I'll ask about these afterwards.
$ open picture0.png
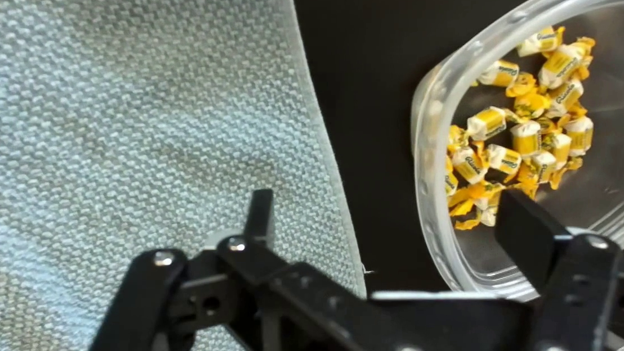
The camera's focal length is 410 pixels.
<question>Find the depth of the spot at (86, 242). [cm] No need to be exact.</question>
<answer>20 centimeters</answer>
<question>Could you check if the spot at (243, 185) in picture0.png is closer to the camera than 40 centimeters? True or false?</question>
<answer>true</answer>
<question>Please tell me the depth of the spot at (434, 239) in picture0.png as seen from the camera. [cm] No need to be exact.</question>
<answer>21 centimeters</answer>
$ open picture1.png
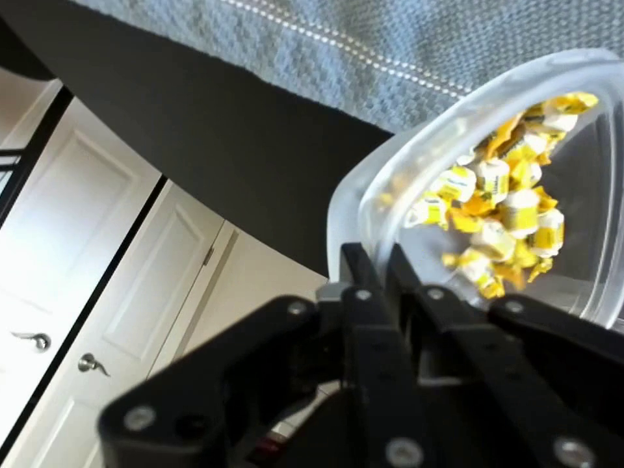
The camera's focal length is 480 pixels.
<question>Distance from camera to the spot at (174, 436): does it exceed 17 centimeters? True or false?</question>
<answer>false</answer>
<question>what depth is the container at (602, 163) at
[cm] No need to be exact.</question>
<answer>23 centimeters</answer>
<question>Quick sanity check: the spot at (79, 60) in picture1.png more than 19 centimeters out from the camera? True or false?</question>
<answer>true</answer>
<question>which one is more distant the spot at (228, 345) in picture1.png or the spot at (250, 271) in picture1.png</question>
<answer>the spot at (250, 271) in picture1.png</answer>
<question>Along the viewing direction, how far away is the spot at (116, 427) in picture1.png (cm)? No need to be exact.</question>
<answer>8 centimeters</answer>
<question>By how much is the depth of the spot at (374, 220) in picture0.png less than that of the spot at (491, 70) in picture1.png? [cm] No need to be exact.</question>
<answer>4 centimeters</answer>
